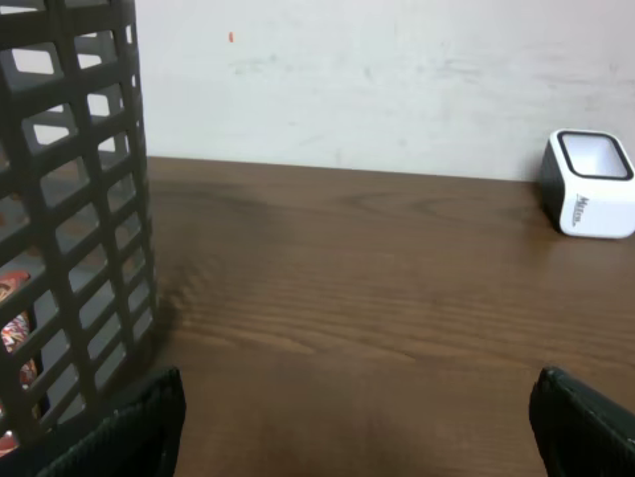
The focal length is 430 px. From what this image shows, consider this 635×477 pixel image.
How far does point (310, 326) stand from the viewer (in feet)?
1.13

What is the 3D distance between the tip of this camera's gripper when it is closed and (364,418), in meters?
0.20

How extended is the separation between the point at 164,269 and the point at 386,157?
33.5 centimetres

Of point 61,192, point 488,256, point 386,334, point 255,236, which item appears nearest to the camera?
point 61,192

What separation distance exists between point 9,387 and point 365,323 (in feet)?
0.77

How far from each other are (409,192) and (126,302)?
0.38 metres

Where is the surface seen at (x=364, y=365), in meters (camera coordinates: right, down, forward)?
(0.035, 0.092, 0.311)

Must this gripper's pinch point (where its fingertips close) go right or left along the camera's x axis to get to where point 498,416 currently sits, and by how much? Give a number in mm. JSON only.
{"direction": "right", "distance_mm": 111}

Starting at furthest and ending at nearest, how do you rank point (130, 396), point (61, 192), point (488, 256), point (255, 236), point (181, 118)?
1. point (181, 118)
2. point (255, 236)
3. point (488, 256)
4. point (61, 192)
5. point (130, 396)

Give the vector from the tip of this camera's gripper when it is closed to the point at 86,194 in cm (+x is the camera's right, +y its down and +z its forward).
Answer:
(-10.9, -5.4, 10.4)

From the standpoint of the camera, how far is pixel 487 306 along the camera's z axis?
1.186 feet

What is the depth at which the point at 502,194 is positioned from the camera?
1.780 ft

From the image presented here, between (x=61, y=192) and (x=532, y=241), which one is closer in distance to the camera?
(x=61, y=192)

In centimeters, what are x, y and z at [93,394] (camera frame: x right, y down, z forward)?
(-11.8, 8.2, 23.6)

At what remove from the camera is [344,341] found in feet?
1.08

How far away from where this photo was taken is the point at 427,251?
0.43 meters

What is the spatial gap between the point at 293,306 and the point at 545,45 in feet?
1.43

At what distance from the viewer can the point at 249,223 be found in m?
0.48

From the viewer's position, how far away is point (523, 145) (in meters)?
0.56

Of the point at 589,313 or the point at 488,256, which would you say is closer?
the point at 589,313

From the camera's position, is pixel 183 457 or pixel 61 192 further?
pixel 183 457

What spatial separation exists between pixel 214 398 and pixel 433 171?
434 mm

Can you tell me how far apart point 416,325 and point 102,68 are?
27.1 centimetres

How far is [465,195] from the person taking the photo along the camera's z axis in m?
0.54

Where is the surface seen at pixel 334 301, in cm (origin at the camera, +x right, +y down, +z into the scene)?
(1.5, 5.4, 37.0)

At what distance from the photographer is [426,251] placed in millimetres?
433

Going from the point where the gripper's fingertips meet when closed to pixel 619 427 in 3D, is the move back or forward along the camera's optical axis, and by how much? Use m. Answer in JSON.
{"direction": "back", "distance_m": 0.033}
